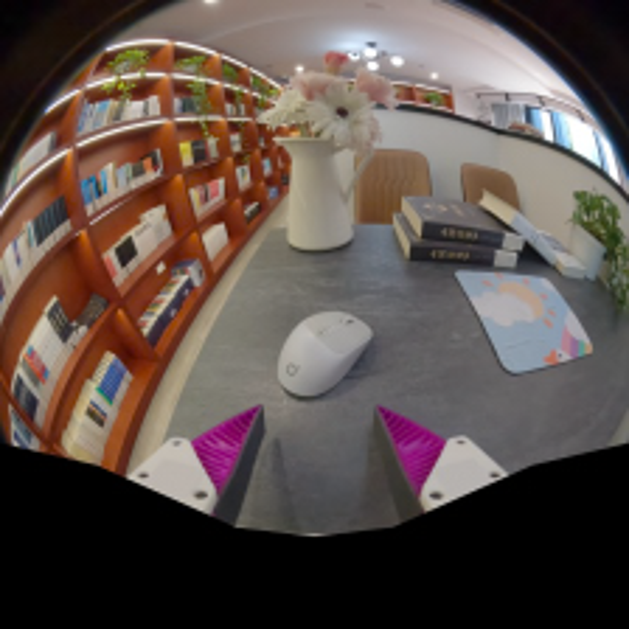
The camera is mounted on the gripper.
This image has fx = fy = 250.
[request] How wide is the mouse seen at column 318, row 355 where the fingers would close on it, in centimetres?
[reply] 6.2
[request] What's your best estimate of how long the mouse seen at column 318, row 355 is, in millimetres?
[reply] 93
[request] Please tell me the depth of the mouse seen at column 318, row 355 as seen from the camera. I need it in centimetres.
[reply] 21.2
